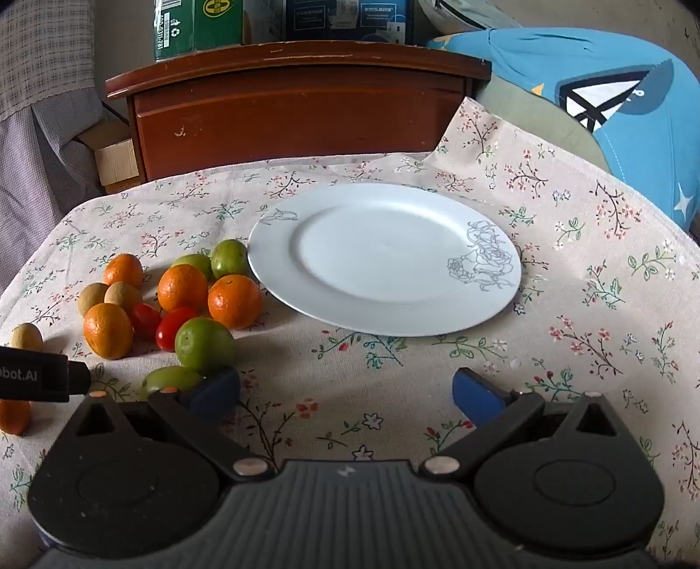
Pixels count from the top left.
Prompt: In this picture, how far from the camera is pixel (x=203, y=404)?
Response: roughly 0.097 m

Prompt: Do you think pixel (x=254, y=33) or pixel (x=506, y=324) is closer to the camera?
Response: pixel (x=506, y=324)

Prompt: Is pixel (x=375, y=280) nearer than 0.4 m to the camera or not?
Response: yep

Prompt: How far away from the viewer does pixel (x=311, y=389) sit?
Response: roughly 0.152 m

Prompt: Say whether pixel (x=428, y=548) sits closer to the lens than pixel (x=113, y=115) does.
Response: yep

Prompt: how far is pixel (x=113, y=115) from pixel (x=254, y=33) in real life
Response: roughly 0.544 m

